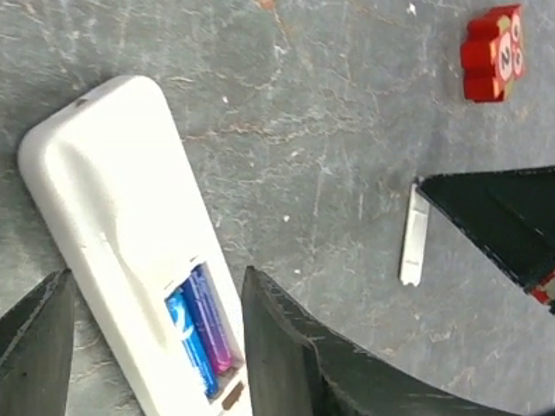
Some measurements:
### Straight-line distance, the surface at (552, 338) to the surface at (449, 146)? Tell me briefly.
They're about 0.382m apart.

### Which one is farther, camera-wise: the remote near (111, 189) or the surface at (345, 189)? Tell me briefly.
The surface at (345, 189).

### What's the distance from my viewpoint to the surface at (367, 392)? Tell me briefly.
It's 0.081m away.

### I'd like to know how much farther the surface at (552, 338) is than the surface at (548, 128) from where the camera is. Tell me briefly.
It's 0.091m farther away.

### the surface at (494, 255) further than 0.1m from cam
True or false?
true

